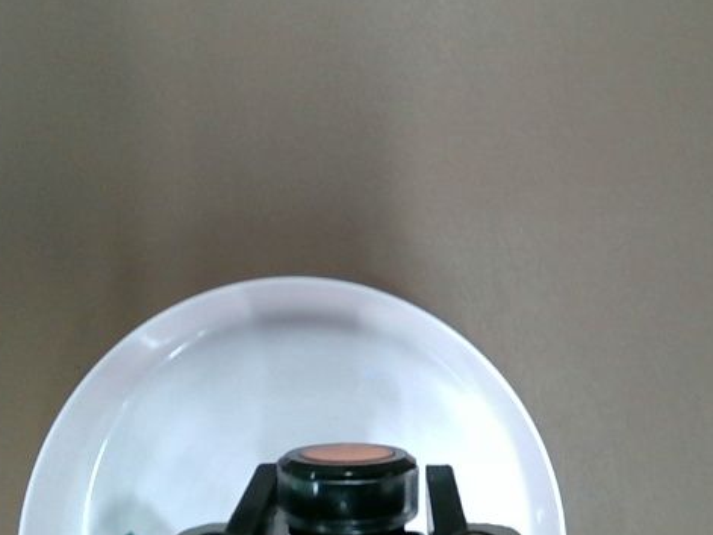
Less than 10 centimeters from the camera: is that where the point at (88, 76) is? no
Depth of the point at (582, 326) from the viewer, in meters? 0.214
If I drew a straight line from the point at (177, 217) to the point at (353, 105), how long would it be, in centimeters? 8.0
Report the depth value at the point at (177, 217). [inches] 8.9
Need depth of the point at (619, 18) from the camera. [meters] 0.227
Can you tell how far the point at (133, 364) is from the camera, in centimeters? 20.7
